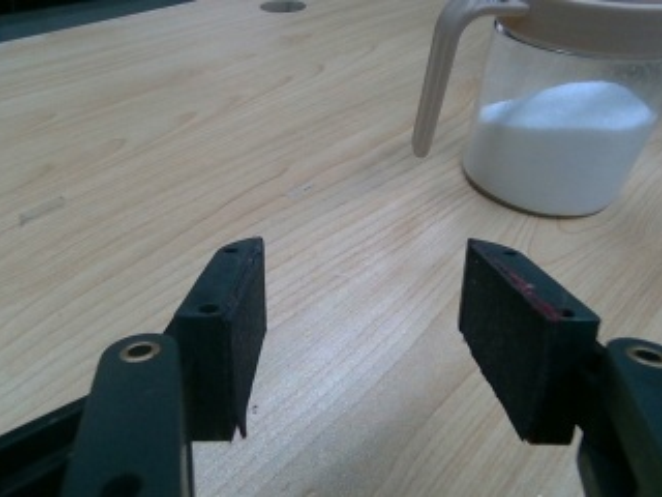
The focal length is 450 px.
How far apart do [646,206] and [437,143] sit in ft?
0.361

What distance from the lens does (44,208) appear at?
0.216m

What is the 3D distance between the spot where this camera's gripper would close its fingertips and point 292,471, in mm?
61

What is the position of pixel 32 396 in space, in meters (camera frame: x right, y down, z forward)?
(-0.098, 0.048, 0.143)

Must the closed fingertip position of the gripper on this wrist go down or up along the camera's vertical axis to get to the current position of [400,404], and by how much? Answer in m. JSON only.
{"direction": "down", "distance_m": 0.043}

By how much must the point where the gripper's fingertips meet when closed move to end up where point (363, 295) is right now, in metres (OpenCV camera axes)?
(0.006, 0.011, 0.065)

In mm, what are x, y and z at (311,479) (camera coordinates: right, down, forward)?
(-6, 66, 127)

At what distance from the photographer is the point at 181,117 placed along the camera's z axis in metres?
0.288

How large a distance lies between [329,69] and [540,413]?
32.3cm

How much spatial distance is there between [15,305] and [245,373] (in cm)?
14.0

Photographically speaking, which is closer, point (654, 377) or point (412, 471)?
point (654, 377)

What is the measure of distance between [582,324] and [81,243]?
7.78 inches

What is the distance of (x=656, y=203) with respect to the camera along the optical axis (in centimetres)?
22.5

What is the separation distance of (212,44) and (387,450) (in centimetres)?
36.8

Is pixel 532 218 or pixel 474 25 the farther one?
pixel 474 25

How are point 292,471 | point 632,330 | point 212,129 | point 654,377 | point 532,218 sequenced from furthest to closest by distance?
1. point 212,129
2. point 532,218
3. point 632,330
4. point 292,471
5. point 654,377

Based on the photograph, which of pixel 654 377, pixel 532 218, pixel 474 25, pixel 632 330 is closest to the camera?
pixel 654 377

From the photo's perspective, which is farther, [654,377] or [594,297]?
[594,297]

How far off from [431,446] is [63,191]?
0.688ft

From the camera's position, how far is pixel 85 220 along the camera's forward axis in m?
0.209

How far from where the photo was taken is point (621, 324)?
0.170 metres

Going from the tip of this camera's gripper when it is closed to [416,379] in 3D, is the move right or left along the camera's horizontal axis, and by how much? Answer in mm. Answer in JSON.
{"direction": "right", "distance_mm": 22}

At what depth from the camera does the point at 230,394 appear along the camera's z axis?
7.4cm

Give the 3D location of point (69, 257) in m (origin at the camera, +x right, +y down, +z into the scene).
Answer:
(-0.113, 0.004, 0.191)

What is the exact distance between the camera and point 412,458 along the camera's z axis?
0.433 feet

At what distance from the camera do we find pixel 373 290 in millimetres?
180

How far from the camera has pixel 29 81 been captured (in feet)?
1.068
